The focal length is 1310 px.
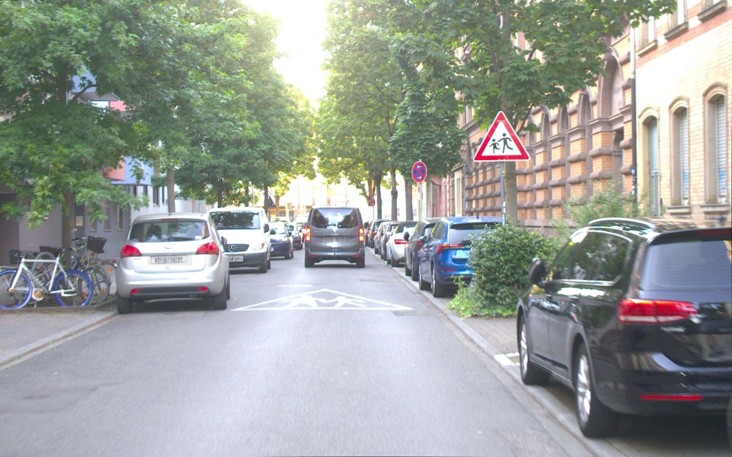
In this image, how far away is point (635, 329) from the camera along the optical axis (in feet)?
26.3

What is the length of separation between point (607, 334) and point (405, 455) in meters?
1.55

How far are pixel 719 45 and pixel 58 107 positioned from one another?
1145cm

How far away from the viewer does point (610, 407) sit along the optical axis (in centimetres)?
787

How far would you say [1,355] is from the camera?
594 inches

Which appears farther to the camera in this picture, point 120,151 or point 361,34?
point 361,34

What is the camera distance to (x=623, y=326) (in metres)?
8.06

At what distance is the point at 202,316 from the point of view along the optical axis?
20743 millimetres

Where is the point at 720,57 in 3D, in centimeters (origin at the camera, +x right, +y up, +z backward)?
(619, 287, -2266)

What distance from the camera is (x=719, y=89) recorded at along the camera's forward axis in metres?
22.7

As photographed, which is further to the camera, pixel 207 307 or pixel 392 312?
pixel 207 307

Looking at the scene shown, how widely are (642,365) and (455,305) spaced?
14.9 meters

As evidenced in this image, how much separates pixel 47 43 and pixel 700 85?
462 inches

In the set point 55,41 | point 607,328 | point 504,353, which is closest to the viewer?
point 607,328

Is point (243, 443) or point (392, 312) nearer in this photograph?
point (243, 443)

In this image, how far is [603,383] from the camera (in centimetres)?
792

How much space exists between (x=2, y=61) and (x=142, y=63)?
3962 mm

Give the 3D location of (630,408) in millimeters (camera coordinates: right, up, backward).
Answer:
(1571, -1082, -7702)

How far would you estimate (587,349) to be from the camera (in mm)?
9078

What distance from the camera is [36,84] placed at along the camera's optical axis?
20605 mm

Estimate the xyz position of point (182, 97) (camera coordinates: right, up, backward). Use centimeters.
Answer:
(-314, 218, -2268)

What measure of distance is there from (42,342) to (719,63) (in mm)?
12709

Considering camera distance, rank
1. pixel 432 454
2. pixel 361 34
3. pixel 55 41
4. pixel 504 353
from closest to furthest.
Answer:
1. pixel 432 454
2. pixel 504 353
3. pixel 55 41
4. pixel 361 34
